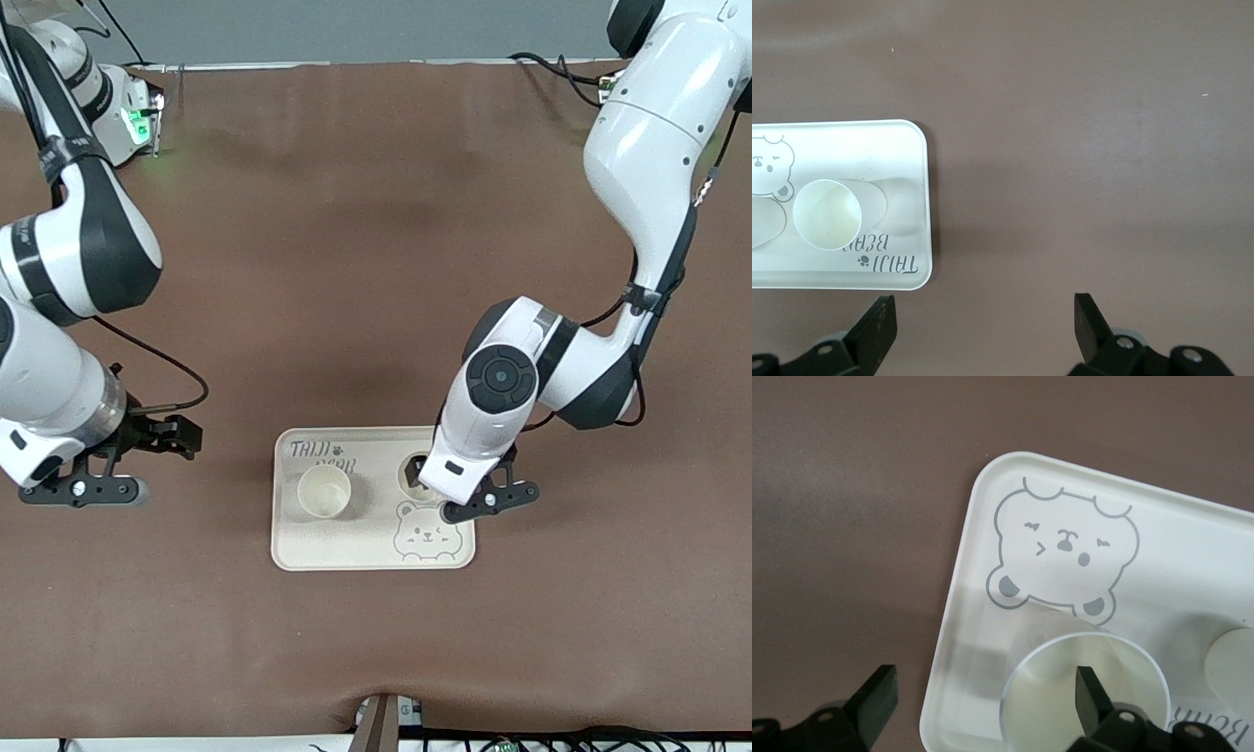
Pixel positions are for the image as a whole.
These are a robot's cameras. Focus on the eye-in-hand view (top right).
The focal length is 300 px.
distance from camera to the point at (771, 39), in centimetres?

Around 38.8 centimetres.

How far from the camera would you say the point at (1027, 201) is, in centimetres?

I'd say 38.5 centimetres.

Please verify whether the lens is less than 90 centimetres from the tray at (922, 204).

Yes

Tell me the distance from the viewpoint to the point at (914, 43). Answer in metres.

Approximately 0.376 metres.

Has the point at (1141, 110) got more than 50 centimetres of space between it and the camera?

No

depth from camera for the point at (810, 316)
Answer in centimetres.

Roughly 42.5 centimetres.

